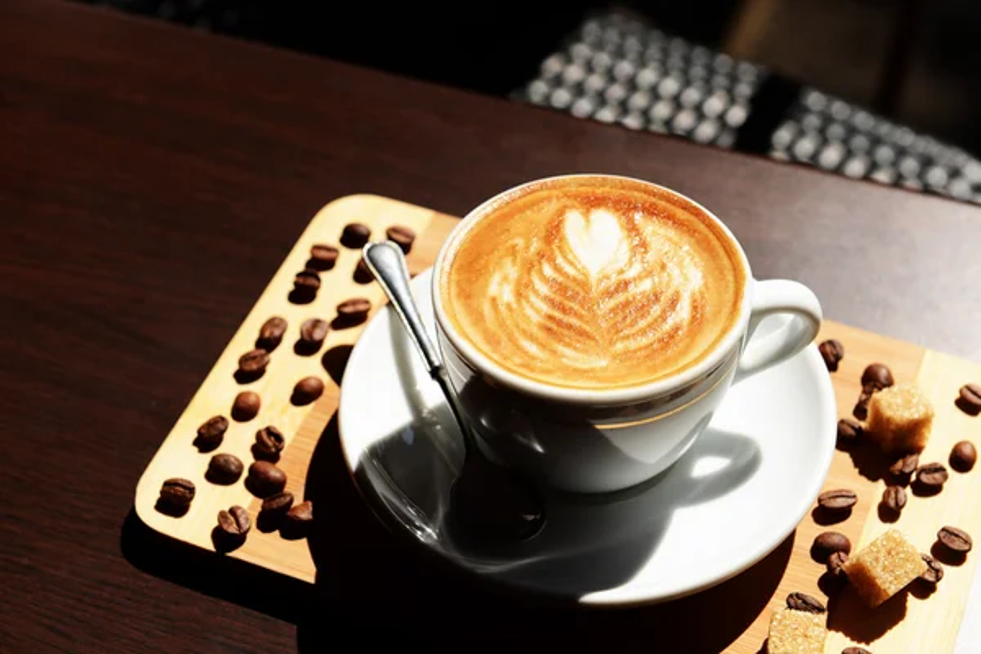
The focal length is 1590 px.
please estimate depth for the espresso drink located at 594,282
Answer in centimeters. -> 48.9
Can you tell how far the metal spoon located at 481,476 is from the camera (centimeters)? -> 49.3
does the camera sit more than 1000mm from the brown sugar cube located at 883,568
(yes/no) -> no
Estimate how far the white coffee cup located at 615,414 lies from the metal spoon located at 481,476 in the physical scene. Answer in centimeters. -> 5.8
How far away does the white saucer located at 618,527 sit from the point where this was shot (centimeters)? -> 48.6
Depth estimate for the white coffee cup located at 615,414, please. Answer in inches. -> 17.9
